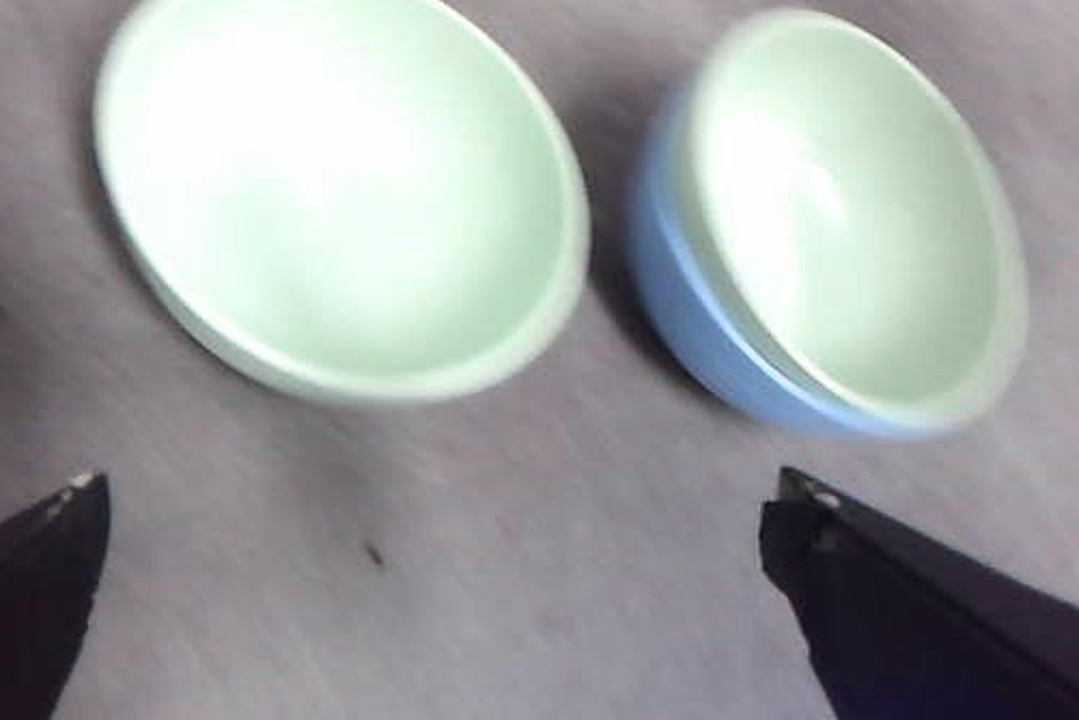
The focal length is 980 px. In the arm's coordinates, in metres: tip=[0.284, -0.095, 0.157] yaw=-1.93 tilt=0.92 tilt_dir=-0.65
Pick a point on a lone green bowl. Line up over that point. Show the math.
Lone green bowl: at (337, 175)
Where the gripper would land: (240, 678)
Offset right in the image: about 0.015 m
Offset up in the image: about 0.159 m
Image right, in the arm's axes = (cos(yaw), sin(yaw)) = (cos(-1.93), sin(-1.93)) = (-0.352, -0.936)
Image up, in the arm's axes = (-sin(yaw), cos(yaw)) = (0.936, -0.352)
Move = offset right * image right + offset up * image up = 0.015 * (-0.352, -0.936) + 0.159 * (0.936, -0.352) = (0.144, -0.070) m
Target = tip + move = (0.284, -0.095) + (0.144, -0.070) = (0.428, -0.165) m
Distance to move = sqrt(0.144^2 + (-0.070)^2) = 0.160 m
Lined up before moving (within 0.02 m)? 0.160 >= 0.02, so no
